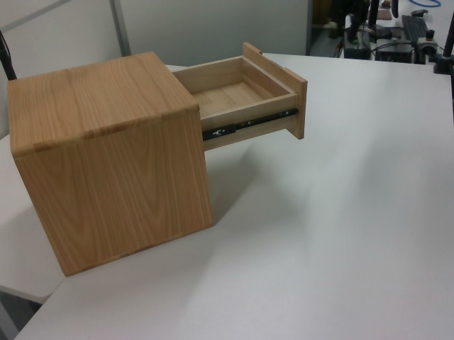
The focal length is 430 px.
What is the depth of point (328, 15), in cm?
103.7
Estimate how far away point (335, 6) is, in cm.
102.4
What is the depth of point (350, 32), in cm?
113.2
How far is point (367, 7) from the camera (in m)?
1.11
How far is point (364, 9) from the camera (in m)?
1.11
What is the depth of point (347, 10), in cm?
104.1
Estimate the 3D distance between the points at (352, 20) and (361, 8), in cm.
4.3
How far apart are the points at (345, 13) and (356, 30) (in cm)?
9.3
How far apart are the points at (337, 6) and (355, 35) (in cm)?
13.1
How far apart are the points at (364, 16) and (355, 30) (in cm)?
4.1
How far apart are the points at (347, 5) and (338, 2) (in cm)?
3.8
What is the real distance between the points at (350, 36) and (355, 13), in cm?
6.8
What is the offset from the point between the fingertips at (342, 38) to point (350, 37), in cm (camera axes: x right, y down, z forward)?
3.0, -1.1, 2.9
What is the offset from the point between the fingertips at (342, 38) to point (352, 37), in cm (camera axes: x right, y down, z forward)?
3.3, -1.0, 2.7
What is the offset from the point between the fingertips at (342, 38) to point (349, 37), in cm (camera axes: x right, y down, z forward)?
2.7, -1.2, 3.2
